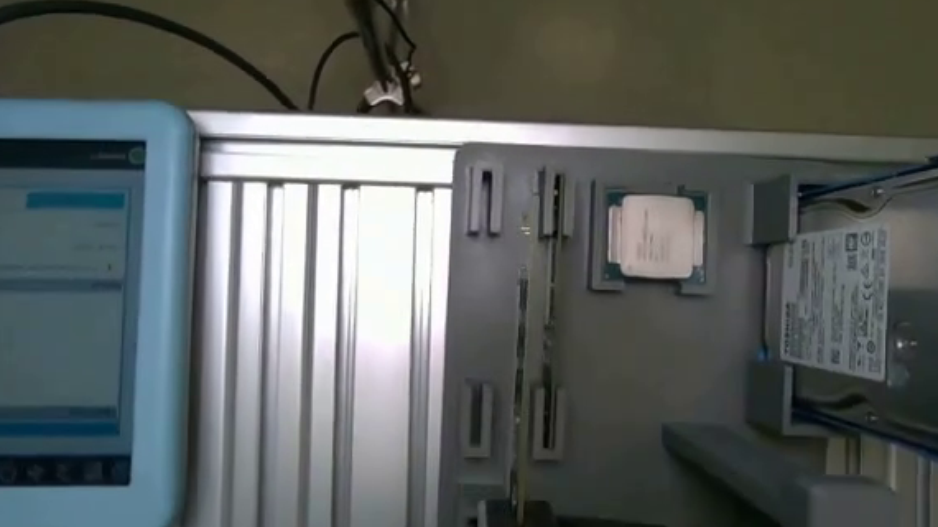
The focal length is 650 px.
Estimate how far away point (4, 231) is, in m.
0.307
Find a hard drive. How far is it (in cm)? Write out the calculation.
Location: (879, 325)
Opposite edges: (877, 180), (877, 433)
Size in the image = 433 − 180 = 253 px
Physical size ≈ 10.2 cm
Depth = focal length × physical size ÷ size in the image = 650 × 10.2 ÷ 253 = 26.2 cm
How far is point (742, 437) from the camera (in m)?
0.342
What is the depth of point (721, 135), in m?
0.354
